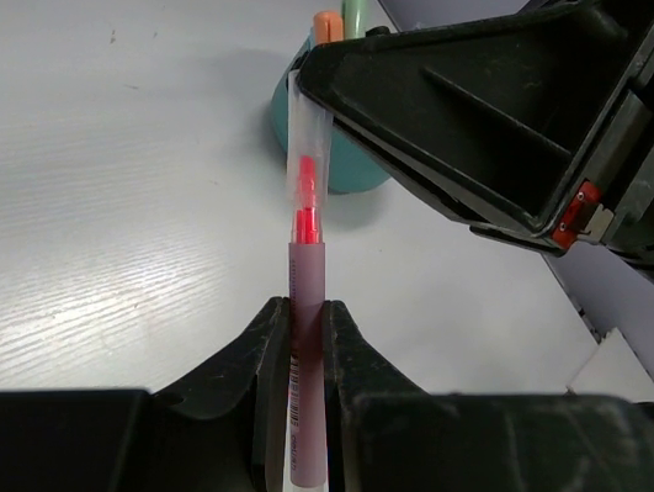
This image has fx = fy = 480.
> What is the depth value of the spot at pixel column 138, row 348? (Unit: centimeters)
31.3 centimetres
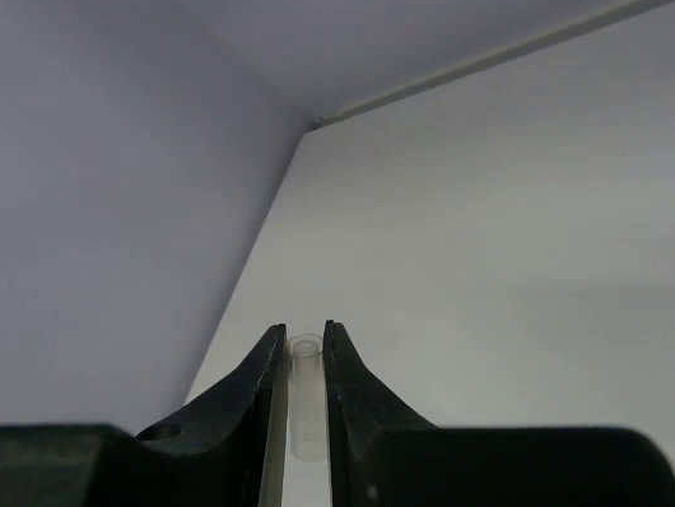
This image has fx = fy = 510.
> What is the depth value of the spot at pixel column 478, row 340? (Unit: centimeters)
41.0 centimetres
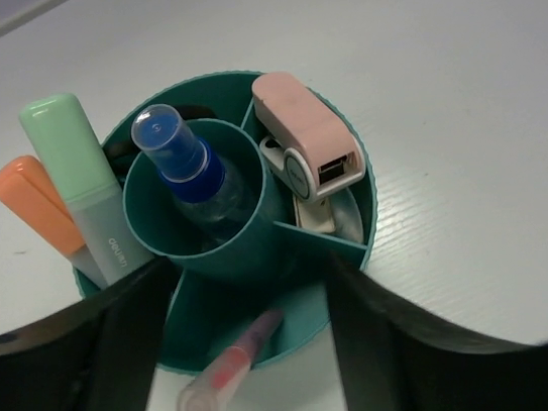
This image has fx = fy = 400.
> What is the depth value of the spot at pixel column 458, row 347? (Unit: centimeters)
6.5 centimetres
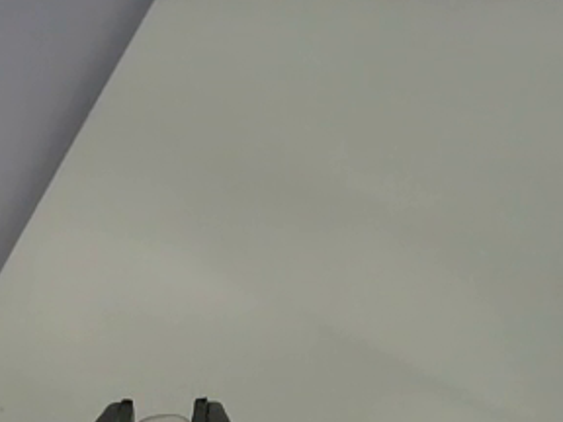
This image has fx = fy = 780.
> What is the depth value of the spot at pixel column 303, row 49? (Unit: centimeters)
52.6 centimetres
